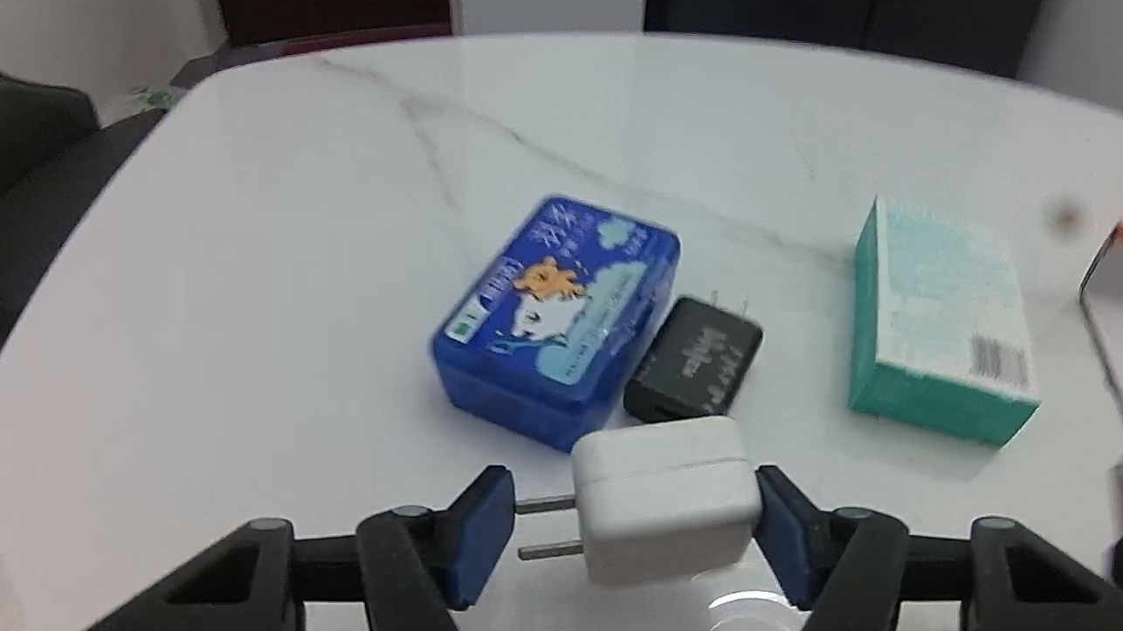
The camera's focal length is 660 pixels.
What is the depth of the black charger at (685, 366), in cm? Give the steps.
Actual span: about 3.3 cm
Opposite edges: (648, 349), (737, 391)
Span in pixels = sqrt((737 - 648)^2 + (391 - 349)^2) = 98 px
Depth = focal length * actual span / span in pixels = 660 * 3.3 / 98 = 22.2 cm
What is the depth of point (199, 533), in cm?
18.2
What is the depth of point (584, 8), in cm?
109.1
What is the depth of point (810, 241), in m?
0.299
